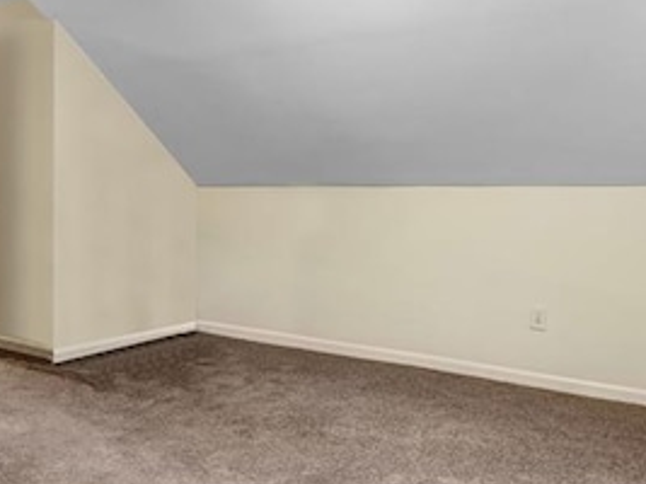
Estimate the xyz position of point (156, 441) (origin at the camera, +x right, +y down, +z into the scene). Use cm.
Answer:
(-69, 81, 324)

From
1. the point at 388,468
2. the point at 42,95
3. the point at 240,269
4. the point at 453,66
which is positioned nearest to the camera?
the point at 388,468

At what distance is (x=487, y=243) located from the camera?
4.50 metres

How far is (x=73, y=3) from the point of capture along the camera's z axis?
4049 mm

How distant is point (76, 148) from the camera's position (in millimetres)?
4547

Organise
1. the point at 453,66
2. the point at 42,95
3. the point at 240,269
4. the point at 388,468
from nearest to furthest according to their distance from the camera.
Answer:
the point at 388,468 < the point at 453,66 < the point at 42,95 < the point at 240,269

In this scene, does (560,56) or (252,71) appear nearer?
(560,56)

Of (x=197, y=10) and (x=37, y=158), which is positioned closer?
(x=197, y=10)

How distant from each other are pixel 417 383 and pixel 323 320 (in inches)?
35.5

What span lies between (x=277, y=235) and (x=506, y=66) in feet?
6.87

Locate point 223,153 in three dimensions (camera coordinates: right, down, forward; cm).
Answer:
(-64, -57, 498)

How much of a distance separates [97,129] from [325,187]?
4.80 ft

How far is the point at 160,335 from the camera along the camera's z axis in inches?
207

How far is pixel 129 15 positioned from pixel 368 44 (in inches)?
51.0

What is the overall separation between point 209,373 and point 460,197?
1716mm

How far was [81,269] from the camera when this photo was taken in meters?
4.63

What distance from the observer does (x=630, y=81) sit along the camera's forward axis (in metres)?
3.47

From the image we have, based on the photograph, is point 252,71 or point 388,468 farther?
point 252,71

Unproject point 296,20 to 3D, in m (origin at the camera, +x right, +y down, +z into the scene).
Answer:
(-0.13, -1.04, 3.65)

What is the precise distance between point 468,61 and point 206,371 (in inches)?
85.9

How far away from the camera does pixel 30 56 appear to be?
14.6ft

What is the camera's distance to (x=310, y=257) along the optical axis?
5091mm

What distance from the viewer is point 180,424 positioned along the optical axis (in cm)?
347
